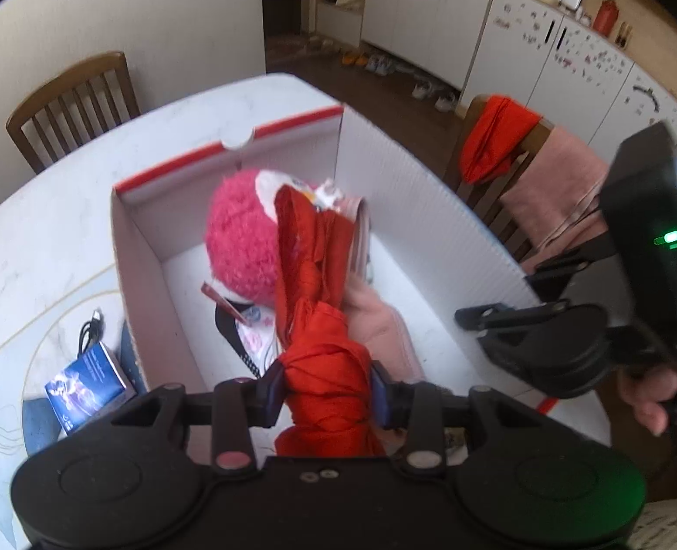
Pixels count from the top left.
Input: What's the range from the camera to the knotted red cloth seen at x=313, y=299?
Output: 16.2 cm
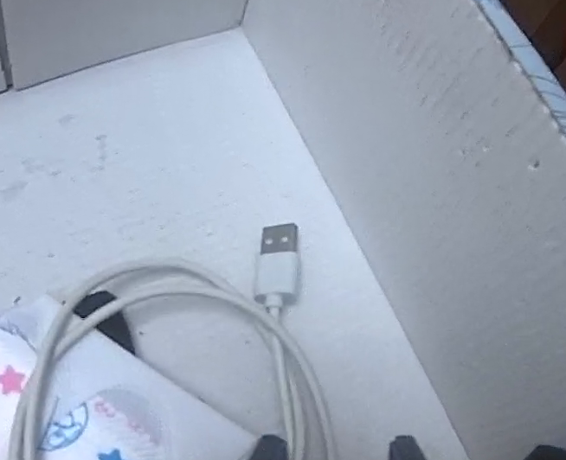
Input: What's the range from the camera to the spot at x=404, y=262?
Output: 21.2 cm
